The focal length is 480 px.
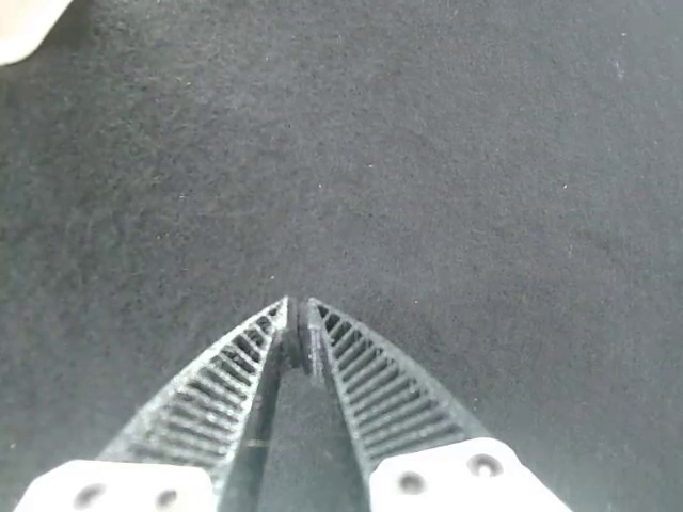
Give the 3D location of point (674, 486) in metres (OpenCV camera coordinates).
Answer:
(0.139, 0.097, 0.196)

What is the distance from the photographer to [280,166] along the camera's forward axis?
0.19 metres

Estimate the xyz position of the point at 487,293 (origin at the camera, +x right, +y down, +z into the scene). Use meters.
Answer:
(0.062, 0.018, 0.198)

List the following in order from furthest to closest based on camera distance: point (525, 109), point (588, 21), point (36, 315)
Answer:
point (588, 21) > point (525, 109) > point (36, 315)

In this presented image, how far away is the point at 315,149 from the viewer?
19.5 centimetres

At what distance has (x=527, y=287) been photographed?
0.20 metres

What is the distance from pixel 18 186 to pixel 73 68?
4.9cm

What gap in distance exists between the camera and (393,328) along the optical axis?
0.18m

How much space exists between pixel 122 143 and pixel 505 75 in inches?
6.88

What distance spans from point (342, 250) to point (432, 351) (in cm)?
5.2

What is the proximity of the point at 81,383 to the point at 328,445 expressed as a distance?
8.1 centimetres

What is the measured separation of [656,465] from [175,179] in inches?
8.70

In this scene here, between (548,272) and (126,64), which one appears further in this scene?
(548,272)

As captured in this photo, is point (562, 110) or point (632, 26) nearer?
point (562, 110)

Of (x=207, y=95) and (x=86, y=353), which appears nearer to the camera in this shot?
(x=86, y=353)

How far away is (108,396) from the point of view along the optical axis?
5.97 inches

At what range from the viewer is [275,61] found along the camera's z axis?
0.20 m

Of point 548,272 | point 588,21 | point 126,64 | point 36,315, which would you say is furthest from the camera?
point 588,21

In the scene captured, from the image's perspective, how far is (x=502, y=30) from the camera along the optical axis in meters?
0.24

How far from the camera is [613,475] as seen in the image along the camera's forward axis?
0.19 meters

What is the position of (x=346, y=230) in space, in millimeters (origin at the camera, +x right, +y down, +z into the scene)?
(4, -7, 189)

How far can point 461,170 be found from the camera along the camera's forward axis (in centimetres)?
21.1

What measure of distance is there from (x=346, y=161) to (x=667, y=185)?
0.17 meters
